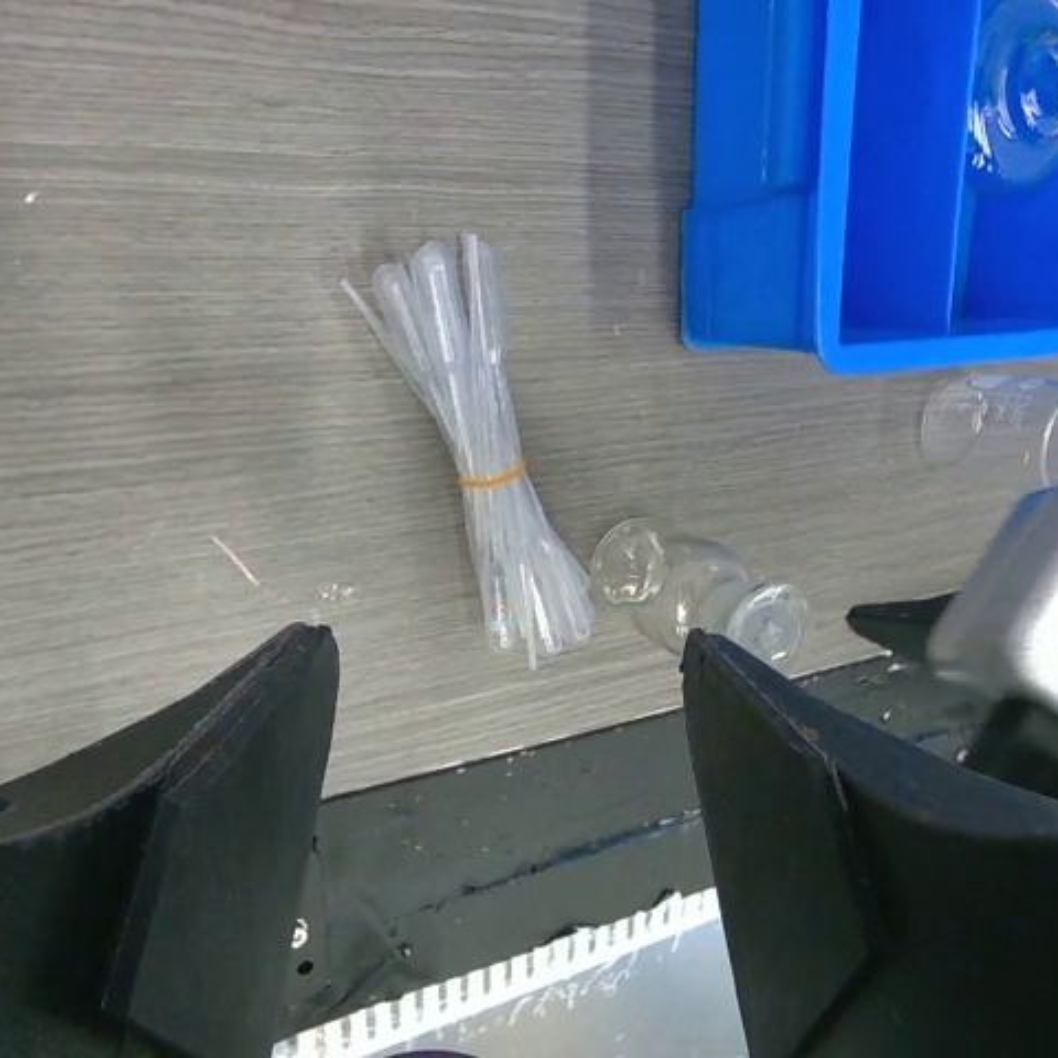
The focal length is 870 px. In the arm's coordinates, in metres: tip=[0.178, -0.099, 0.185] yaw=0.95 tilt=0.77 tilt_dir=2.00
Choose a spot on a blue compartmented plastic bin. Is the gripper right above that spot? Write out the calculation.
Blue compartmented plastic bin: at (840, 241)
Going straight down, the gripper lands at: (289, 483)
Gap right in the picture ≈ 0.161 m
Gap up in the picture ≈ 0.081 m
Picture right, in the arm's axes = (cos(yaw), sin(yaw)) = (cos(0.95), sin(0.95)) = (0.582, 0.813)
Picture up, in the arm's axes = (-sin(yaw), cos(yaw)) = (-0.813, 0.582)
Move = gap right · picture right + gap up · picture up = 0.161 · (0.582, 0.813) + 0.081 · (-0.813, 0.582) = (0.028, 0.178) m
New position = tip + move = (0.178, -0.099) + (0.028, 0.178) = (0.206, 0.079) m
Distance to move = √(0.028² + 0.178²) = 0.180 m
Lined up (within 0.02 m)? 0.180 ≥ 0.02, so no
